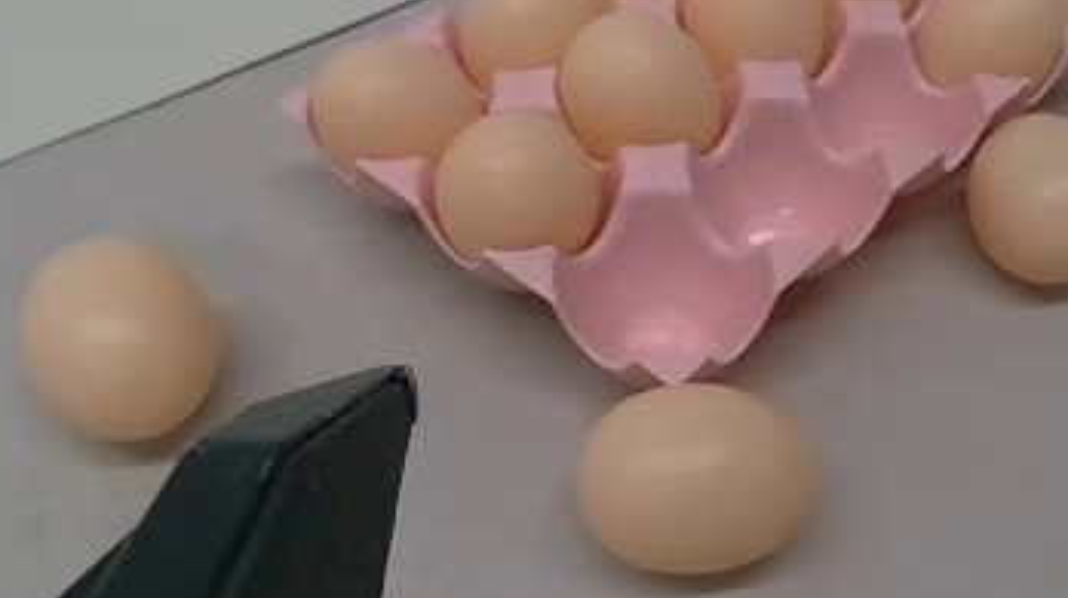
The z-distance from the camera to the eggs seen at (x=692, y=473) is 0.224 metres.
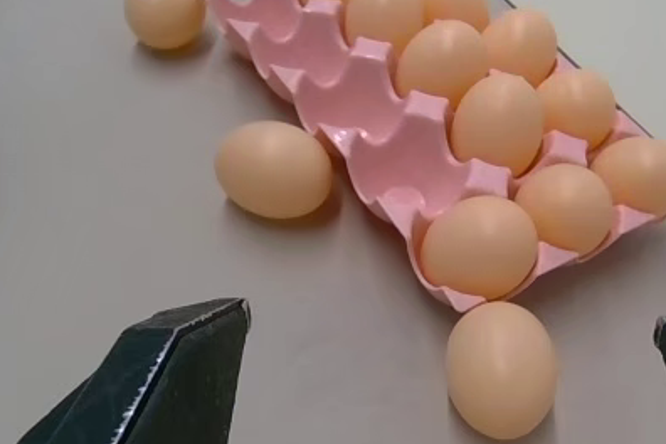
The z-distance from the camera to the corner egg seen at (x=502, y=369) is 0.213 metres.
